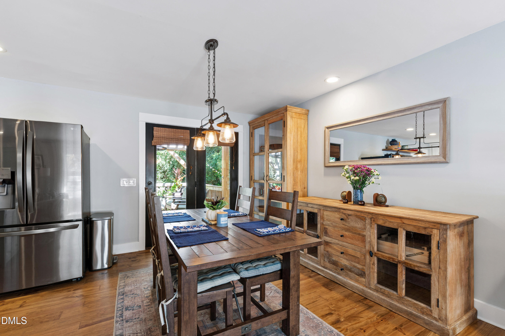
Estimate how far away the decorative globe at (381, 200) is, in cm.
237.5
